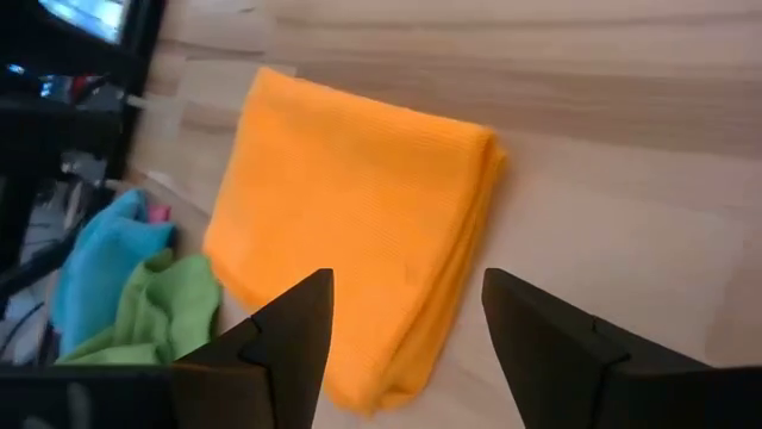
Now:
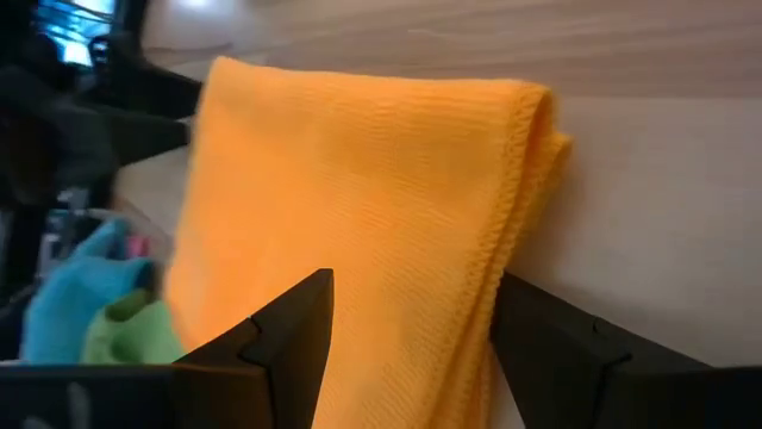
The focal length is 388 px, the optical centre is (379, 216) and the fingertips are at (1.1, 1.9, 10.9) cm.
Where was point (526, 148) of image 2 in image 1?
[481, 168]
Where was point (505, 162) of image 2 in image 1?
[468, 176]
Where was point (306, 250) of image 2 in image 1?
[326, 224]
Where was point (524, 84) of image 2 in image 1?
[482, 128]
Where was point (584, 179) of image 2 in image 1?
[515, 177]
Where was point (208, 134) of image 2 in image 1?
[252, 127]
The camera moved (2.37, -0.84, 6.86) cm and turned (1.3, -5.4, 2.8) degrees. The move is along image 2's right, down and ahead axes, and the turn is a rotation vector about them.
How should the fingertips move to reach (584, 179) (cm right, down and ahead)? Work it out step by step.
Same point in image 1: (515, 177)
Lens distortion: small
Corrected for the turn = (515, 177) rotated by (-1.3, 5.4, -2.8) degrees = (555, 177)
Parallax in x = 555 - 584 = -29 px
Pixels from centre = 555 - 379 = 176 px
Depth = (focal length * move right - pixels from centre * move ahead) / parallax = (388 * 2.37 - 176 * 6.86) / (-29) = (919.56 - 1207.36) / (-29) = -287.8 / (-29) = 9.9 cm
Right of the camera = (x - centre x) * depth / focal length = (584 - 379) * 9.9 / 388 = 5.2 cm
Down from the camera = (y - centre y) * depth / focal length = (179 - 216) * 9.9 / 388 = -0.9 cm
Offset = (right, down, depth) - fingertips = (5.2, -0.9, 9.9) - (1.1, 1.9, 10.9) = (4.1, -2.8, -1.0) cm
If I closed now, would that point be between the fingertips? no
